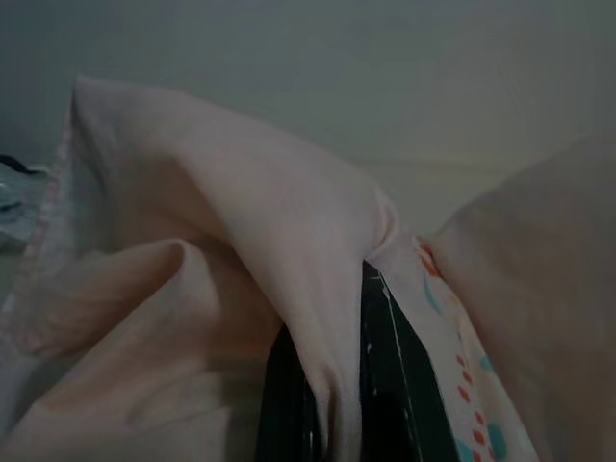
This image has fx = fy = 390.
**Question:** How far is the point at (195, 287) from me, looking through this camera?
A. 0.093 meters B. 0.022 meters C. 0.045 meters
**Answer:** A.

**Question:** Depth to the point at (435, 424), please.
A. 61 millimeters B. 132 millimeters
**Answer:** A.

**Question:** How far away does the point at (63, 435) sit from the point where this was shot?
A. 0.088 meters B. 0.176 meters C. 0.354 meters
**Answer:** A.

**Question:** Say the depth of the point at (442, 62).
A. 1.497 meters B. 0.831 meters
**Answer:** B.

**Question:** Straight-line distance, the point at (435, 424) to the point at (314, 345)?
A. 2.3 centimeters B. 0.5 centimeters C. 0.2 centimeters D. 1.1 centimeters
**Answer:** A.

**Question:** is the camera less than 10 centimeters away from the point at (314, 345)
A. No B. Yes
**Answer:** B.

